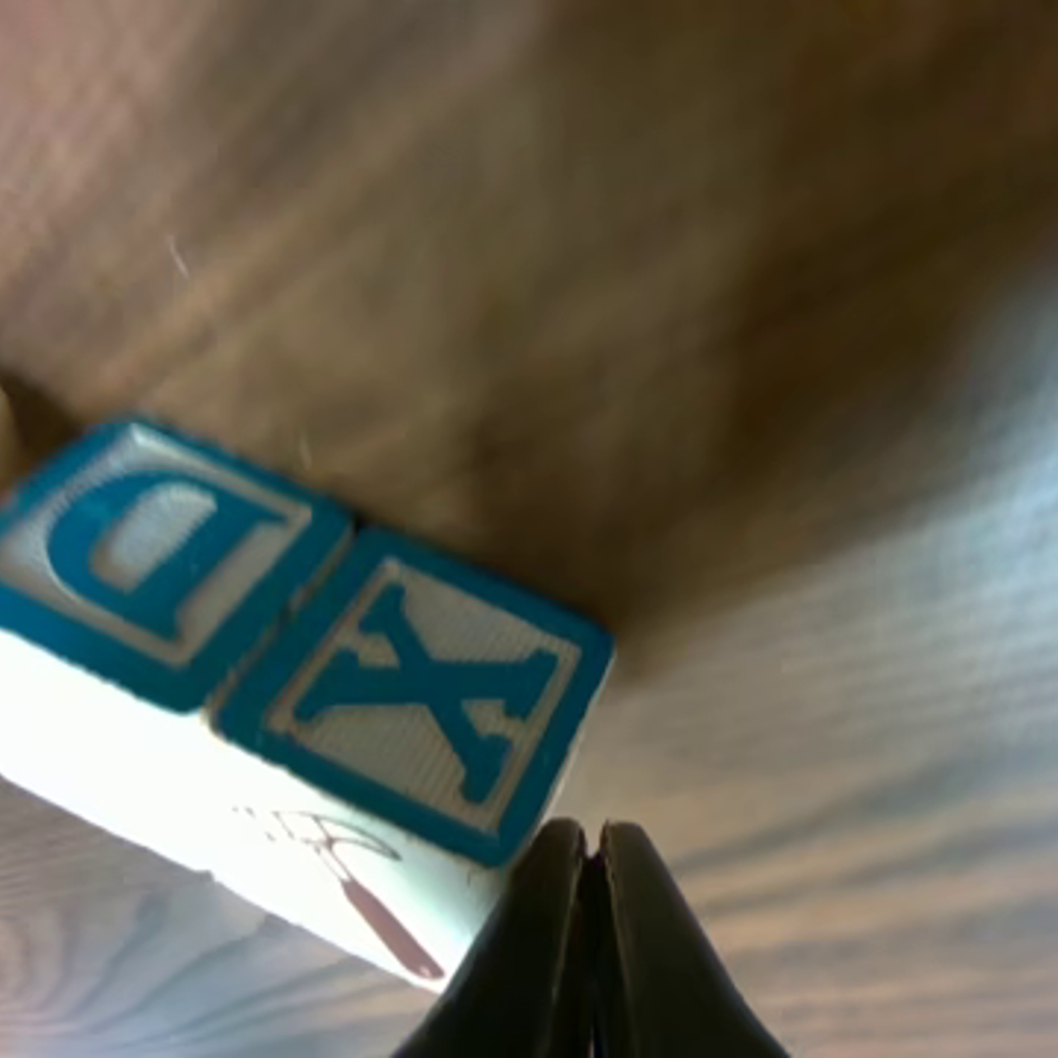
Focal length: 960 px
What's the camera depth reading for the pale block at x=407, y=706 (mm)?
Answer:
about 88 mm
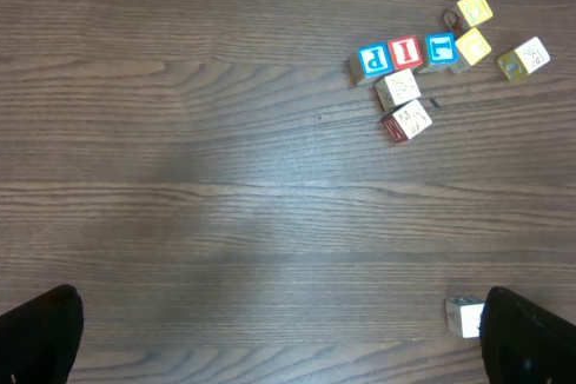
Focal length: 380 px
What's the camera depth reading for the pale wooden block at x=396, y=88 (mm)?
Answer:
about 376 mm
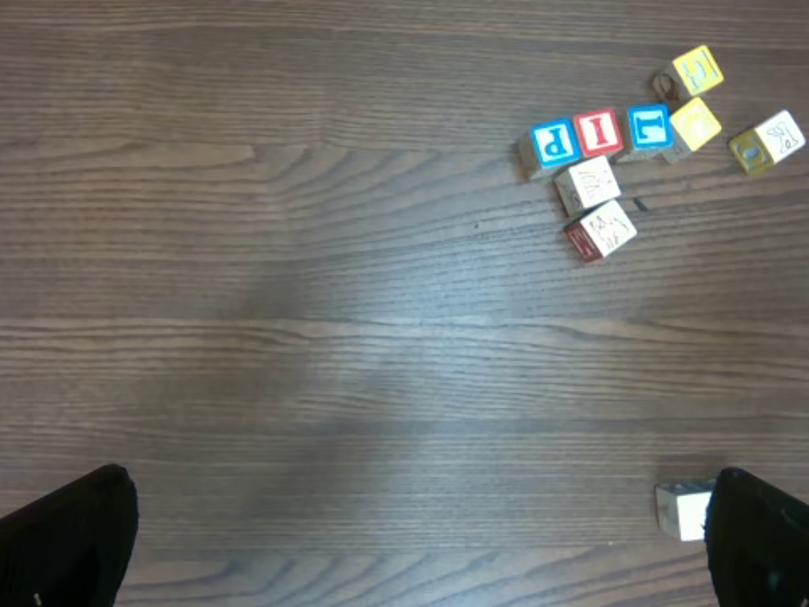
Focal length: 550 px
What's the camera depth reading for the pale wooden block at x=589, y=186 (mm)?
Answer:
about 377 mm
